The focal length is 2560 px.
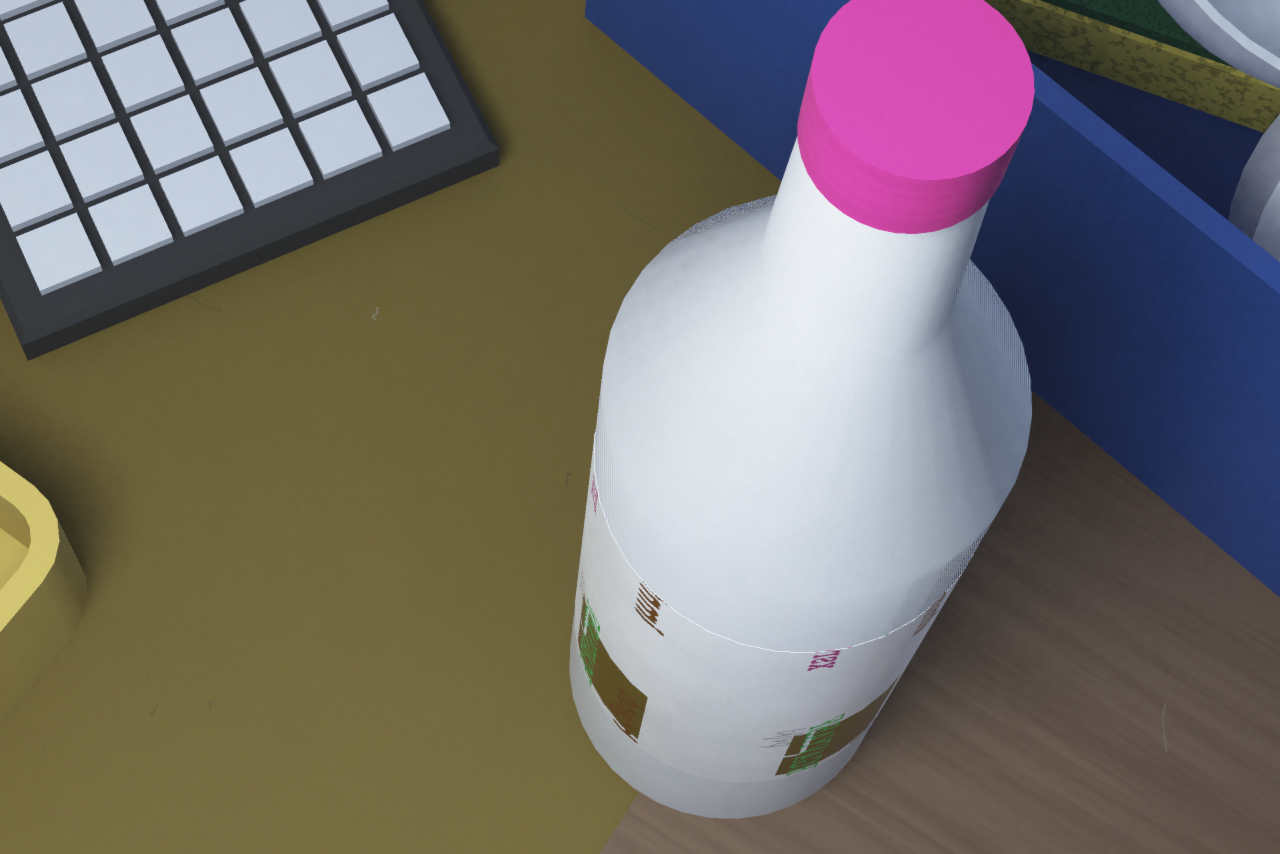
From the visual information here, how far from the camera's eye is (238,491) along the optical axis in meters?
0.633

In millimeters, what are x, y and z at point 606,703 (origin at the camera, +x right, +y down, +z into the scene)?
(-7, 62, 570)

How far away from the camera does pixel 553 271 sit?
0.658m

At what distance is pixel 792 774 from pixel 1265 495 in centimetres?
13.3

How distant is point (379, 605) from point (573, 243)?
0.356ft

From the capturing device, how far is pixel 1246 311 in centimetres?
54.9

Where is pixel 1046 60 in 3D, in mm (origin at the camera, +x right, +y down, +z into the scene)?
(109, -98, 684)

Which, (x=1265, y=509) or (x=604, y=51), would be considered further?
(x=604, y=51)

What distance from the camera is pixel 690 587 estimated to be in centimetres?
45.4

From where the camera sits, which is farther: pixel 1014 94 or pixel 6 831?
pixel 6 831

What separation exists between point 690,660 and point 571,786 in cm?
12.8

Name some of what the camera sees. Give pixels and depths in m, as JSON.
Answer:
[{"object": "bottle", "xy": [806, 426], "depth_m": 0.407}]

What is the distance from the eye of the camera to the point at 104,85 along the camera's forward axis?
65.4 centimetres

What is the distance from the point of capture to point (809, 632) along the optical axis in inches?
18.03

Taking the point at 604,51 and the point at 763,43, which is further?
the point at 604,51

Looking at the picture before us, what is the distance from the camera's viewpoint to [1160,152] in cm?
67.6

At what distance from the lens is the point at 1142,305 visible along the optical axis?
0.580 metres

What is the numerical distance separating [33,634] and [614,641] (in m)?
0.151
